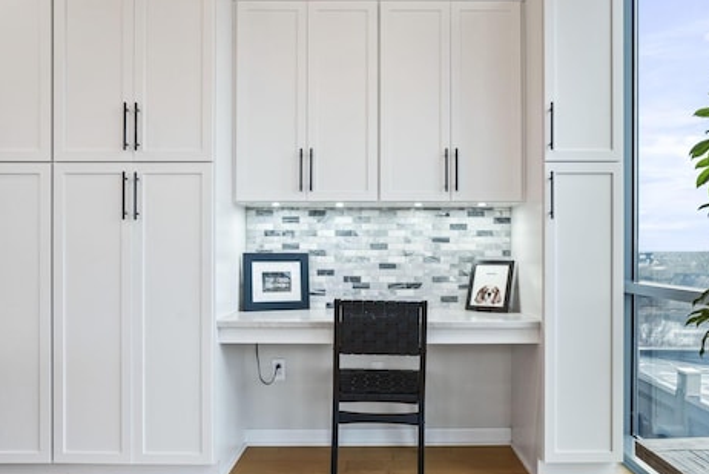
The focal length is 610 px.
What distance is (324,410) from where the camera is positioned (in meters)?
3.41

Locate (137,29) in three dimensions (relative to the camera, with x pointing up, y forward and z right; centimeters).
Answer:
(94, 284, -99)

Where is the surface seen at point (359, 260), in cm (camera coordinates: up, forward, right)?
(-13, 342, 3)

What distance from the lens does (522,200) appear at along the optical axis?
3077mm

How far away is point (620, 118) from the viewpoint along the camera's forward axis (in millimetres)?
2763

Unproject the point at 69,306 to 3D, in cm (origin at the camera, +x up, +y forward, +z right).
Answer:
(-32, 283, -129)

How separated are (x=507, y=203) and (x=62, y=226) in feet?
7.01

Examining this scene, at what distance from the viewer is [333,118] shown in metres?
3.13

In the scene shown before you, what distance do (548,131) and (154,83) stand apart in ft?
5.97

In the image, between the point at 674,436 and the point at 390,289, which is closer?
the point at 674,436

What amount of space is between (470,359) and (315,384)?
88cm

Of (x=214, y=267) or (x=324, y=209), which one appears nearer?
(x=214, y=267)

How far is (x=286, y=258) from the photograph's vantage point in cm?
335

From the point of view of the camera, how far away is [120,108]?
285 cm

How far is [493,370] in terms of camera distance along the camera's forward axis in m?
3.41

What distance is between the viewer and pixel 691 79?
252 cm

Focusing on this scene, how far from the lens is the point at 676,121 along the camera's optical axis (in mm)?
2635

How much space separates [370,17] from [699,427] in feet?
7.93

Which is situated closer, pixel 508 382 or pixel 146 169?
pixel 146 169

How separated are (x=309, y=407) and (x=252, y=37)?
2.00 meters

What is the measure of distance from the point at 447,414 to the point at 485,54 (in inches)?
77.2
